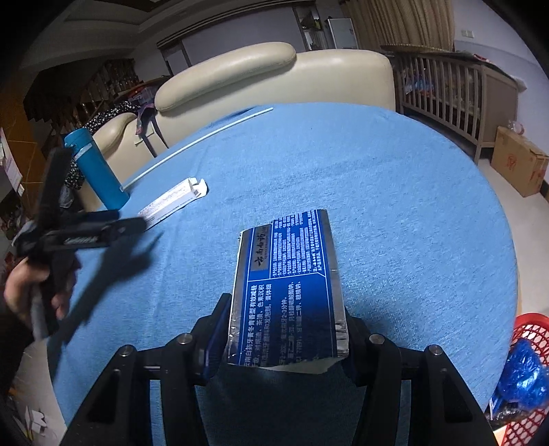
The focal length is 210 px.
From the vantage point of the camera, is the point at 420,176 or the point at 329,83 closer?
the point at 420,176

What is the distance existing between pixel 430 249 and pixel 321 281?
10.2cm

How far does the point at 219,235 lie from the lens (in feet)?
0.683

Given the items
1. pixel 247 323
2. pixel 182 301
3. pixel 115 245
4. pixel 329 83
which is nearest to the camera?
pixel 247 323

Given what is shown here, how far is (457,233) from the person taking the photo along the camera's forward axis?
13.1 centimetres

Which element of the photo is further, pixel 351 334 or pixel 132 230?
pixel 132 230

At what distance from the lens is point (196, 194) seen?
27.3 cm

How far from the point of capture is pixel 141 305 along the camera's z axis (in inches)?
6.71

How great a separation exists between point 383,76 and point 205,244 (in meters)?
0.797

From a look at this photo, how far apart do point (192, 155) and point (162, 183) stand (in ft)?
0.363

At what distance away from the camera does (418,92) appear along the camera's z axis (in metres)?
1.350

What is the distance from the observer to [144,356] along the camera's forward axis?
0.065 metres

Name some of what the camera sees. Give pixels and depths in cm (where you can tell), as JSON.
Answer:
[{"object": "blue bottle", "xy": [97, 171]}, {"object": "blue carton", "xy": [290, 292], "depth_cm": 10.1}, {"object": "red basket", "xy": [528, 329]}]

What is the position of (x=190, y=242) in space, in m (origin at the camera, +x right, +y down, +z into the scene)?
(-0.093, 0.001, 0.213)

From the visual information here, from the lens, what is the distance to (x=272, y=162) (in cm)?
29.0

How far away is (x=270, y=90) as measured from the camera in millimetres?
569

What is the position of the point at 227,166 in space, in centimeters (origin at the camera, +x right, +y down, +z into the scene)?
(-8.2, -12.4, 32.6)

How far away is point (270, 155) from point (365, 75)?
0.569 m
